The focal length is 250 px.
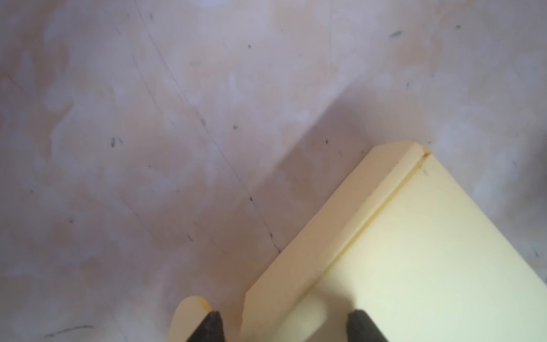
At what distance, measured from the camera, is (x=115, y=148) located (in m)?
0.126

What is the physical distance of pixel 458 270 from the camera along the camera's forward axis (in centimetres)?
9.2

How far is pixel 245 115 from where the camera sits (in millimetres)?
127

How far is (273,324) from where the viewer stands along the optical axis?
8.9cm

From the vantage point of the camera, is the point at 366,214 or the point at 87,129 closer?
the point at 366,214

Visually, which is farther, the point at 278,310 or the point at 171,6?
the point at 171,6

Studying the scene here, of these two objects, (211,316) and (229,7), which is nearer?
(211,316)

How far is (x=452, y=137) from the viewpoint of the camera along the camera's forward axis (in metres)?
0.132

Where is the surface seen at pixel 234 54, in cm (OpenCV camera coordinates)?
(-1.8, -5.3, 12.6)

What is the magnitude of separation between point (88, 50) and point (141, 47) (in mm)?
24

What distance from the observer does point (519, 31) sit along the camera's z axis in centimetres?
13.0

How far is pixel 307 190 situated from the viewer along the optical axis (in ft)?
0.428

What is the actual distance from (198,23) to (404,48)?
0.338 feet

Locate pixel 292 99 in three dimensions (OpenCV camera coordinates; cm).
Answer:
(1.0, -3.3, 12.8)

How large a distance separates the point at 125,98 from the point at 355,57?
0.375 feet

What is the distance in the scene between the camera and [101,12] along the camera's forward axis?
122 millimetres

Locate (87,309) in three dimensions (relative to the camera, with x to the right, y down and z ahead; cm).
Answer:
(-9.4, 6.6, 12.9)

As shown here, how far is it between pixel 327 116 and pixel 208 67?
6.2 cm

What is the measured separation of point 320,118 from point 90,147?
113 millimetres

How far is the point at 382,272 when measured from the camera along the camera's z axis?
0.090 m
